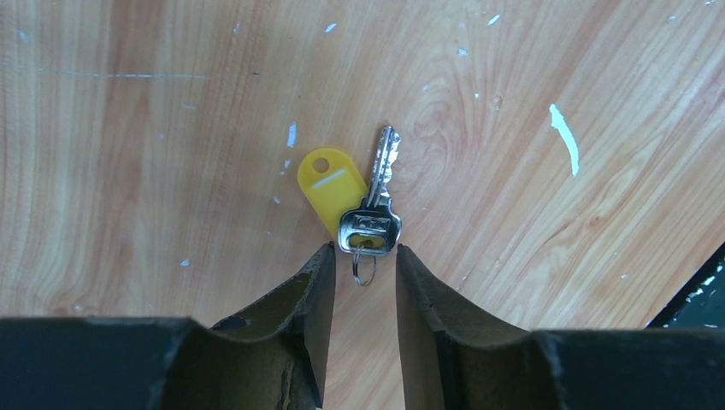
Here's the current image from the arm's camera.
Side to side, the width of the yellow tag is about 0.9 inches.
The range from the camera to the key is 5.7 inches.
